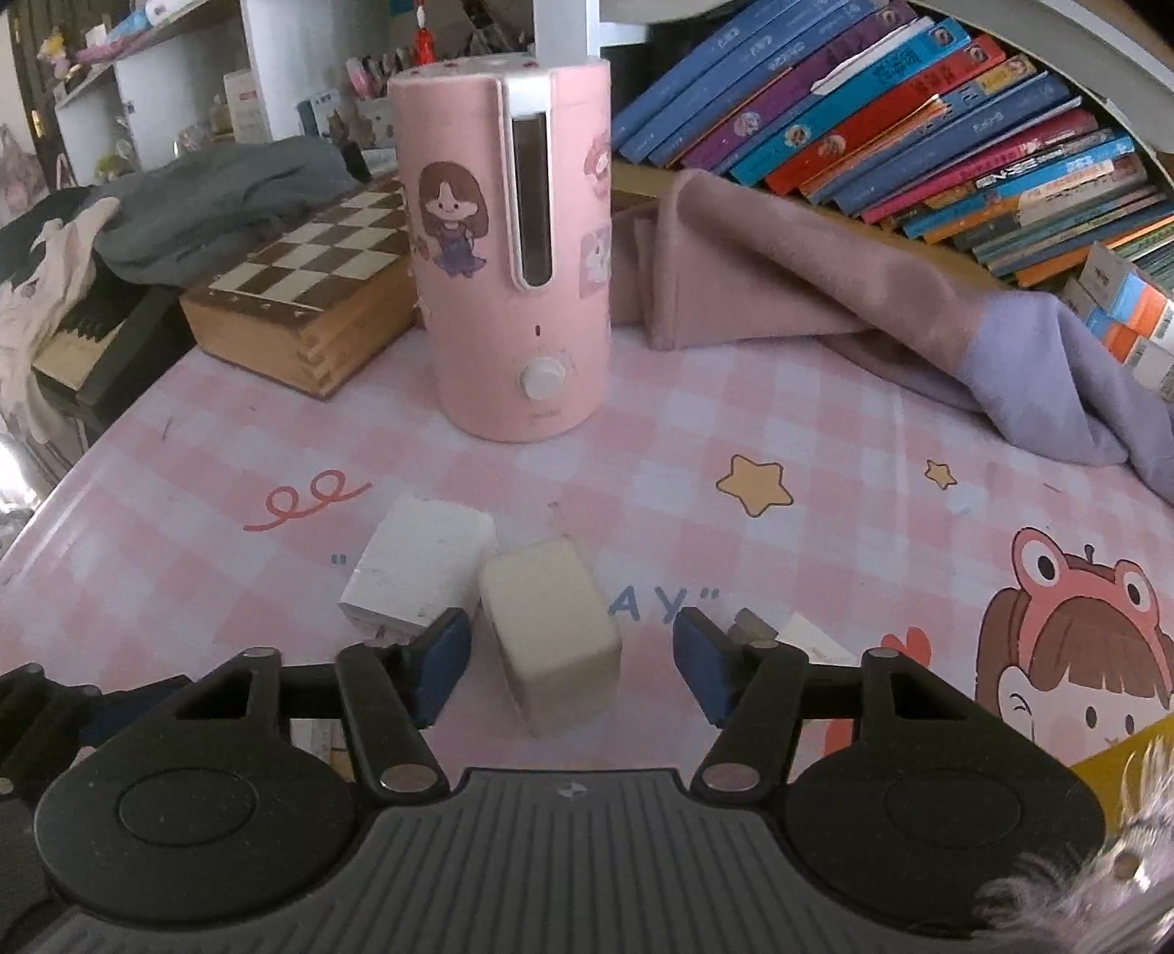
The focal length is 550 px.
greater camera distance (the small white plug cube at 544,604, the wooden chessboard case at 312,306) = the wooden chessboard case
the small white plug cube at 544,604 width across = 1.2 in
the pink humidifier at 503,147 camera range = 5.7 in
